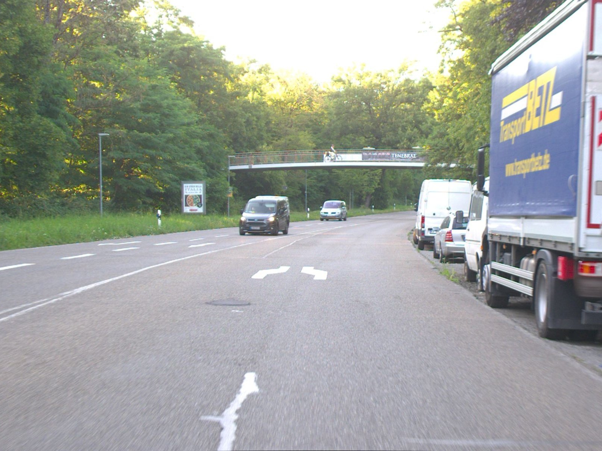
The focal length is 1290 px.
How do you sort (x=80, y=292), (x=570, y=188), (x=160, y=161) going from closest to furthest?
(x=570, y=188)
(x=80, y=292)
(x=160, y=161)

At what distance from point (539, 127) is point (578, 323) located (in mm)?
2990

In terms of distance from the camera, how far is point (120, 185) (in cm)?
7904

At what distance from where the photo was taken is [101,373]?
36.6 feet

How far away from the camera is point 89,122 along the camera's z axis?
7379 cm

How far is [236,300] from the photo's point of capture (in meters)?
19.5

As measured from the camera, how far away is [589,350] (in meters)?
14.1

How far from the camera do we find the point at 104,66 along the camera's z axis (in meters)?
79.4

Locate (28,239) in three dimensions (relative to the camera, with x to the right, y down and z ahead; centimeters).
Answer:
(-837, 44, 3971)

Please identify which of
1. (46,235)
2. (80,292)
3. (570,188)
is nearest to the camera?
(570,188)

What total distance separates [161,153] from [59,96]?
12220mm

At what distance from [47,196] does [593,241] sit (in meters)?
56.1

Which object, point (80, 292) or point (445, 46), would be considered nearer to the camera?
point (80, 292)

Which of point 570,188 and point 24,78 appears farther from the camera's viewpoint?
point 24,78

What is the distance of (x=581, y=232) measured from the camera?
44.7ft

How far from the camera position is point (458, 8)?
228 ft

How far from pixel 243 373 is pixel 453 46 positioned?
68.5 meters

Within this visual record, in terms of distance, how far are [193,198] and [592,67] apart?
64405 mm

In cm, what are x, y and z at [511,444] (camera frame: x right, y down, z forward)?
(136, 140, 829)

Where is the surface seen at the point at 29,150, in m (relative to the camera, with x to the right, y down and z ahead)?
(-12.71, -3.51, 60.40)

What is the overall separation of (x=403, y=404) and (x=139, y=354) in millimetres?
3720

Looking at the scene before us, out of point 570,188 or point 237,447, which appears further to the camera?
point 570,188

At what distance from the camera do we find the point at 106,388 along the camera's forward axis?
1042cm
